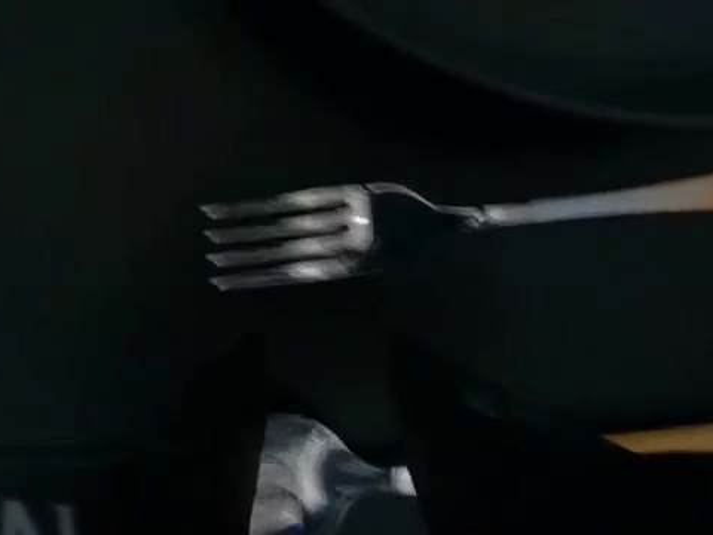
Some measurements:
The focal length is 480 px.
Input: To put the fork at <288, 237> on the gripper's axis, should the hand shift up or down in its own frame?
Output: In gripper coordinates, pointing straight at the fork at <288, 237> requires the gripper to move up.
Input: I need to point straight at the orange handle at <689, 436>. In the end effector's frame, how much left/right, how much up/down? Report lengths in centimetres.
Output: The gripper should go 10.0 cm to the right and 3.2 cm down.
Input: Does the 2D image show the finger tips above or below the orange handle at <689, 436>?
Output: The finger tips appear above the orange handle at <689, 436> in the 2D image.
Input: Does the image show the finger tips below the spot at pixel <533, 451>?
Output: No.
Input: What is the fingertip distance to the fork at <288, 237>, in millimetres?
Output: Around 31 mm to the fork at <288, 237>.
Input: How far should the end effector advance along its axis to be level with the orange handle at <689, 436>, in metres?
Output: Approx. 0.012 m.
